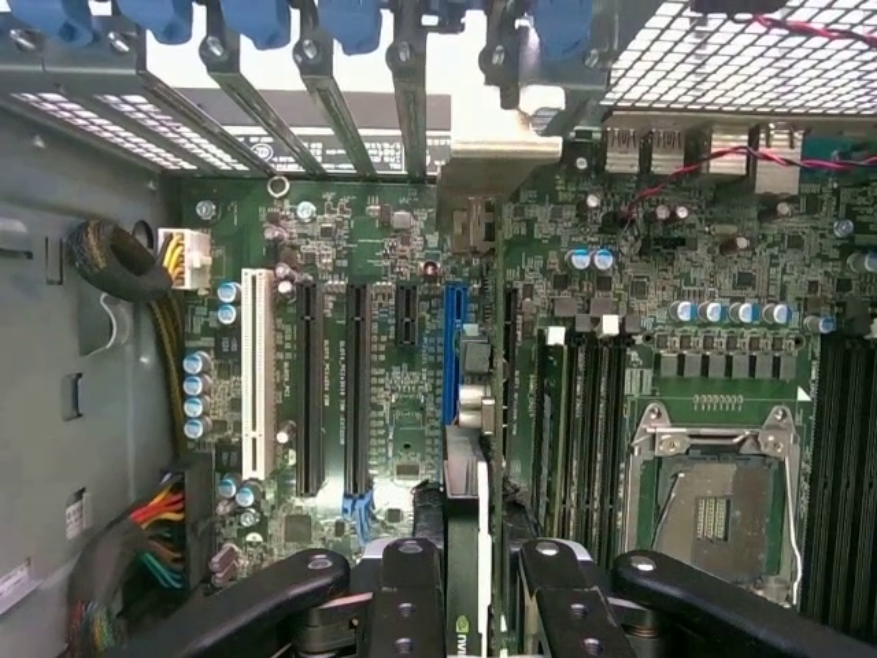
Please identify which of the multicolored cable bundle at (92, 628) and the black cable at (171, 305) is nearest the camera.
Should be the multicolored cable bundle.
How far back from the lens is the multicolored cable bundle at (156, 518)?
That's 19.7 cm.
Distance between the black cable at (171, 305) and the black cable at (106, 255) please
That's roughly 5.4 cm.
